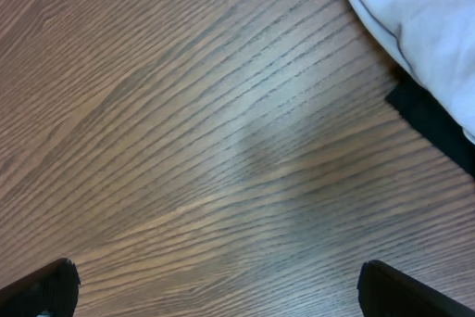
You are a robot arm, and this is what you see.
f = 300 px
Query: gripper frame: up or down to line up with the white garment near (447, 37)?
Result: up
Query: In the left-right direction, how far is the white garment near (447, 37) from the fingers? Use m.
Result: 0.119 right
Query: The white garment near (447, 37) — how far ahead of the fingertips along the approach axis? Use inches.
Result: 3.8
